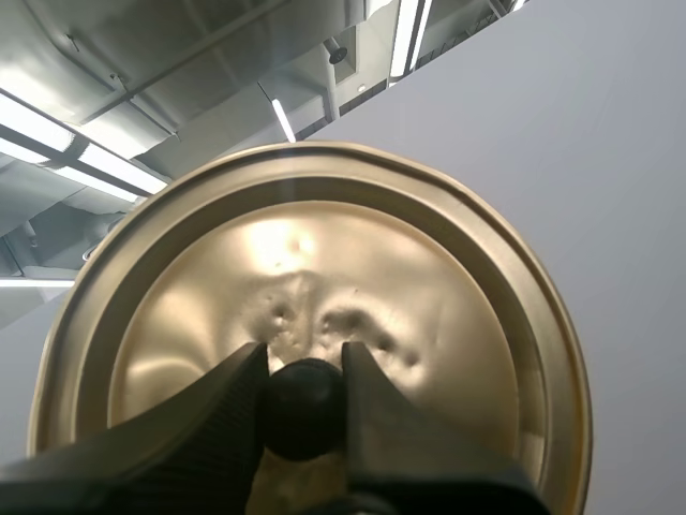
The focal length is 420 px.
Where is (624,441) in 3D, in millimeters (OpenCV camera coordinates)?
(225, 152, 339)

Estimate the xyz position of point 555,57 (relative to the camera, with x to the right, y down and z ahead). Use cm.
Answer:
(19.9, -19.4, 40.1)

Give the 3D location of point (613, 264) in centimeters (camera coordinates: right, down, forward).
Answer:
(22.2, 0.7, 34.8)

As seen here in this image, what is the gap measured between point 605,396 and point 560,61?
31.0 centimetres

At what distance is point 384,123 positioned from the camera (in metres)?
0.40

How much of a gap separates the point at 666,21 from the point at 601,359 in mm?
330

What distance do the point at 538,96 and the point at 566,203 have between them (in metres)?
0.11

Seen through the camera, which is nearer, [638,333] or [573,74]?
[638,333]

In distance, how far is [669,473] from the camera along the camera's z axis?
338 millimetres

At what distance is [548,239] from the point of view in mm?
362

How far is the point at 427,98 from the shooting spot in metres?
0.40

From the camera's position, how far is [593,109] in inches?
15.21

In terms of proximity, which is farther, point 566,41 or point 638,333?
point 566,41

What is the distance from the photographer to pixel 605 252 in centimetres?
35.1

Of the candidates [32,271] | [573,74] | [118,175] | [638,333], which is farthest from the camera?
[32,271]

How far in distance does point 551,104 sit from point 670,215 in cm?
14.2

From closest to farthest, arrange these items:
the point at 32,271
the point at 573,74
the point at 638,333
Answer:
the point at 638,333
the point at 573,74
the point at 32,271

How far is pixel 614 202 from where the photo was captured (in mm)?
362

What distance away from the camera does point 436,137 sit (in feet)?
1.30

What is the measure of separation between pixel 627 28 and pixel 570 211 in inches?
7.83

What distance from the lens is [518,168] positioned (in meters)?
0.38

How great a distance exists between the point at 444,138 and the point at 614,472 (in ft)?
1.05
